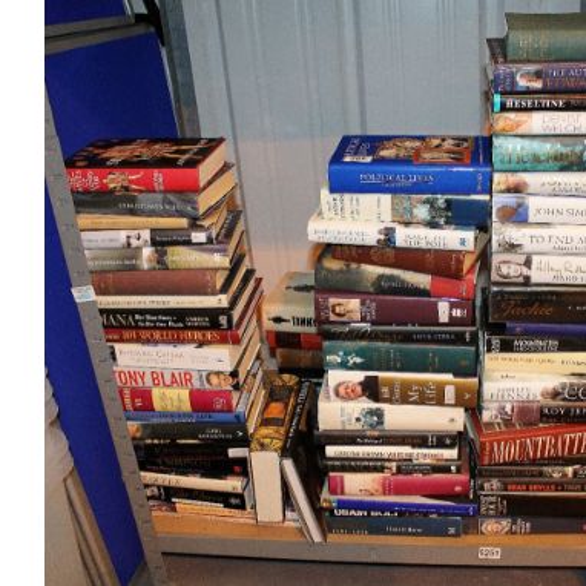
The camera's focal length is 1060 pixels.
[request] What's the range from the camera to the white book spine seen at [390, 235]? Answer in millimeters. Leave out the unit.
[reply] 1592
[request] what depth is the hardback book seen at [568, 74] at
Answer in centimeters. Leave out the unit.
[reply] 148.1
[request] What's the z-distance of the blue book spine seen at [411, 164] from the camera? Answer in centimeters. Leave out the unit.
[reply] 156.9
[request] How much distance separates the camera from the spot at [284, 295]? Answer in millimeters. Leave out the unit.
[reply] 1942
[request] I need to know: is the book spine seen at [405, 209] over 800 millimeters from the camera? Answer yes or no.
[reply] Yes
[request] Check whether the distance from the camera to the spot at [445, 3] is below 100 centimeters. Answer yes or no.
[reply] No
